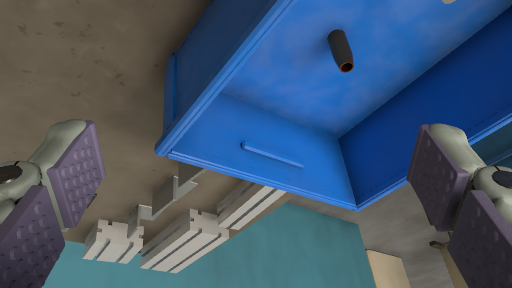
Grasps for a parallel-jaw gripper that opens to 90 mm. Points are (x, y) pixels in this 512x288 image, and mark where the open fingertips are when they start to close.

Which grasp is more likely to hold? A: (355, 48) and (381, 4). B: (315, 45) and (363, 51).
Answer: B

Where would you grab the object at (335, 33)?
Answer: [[322, 54], [359, 40]]

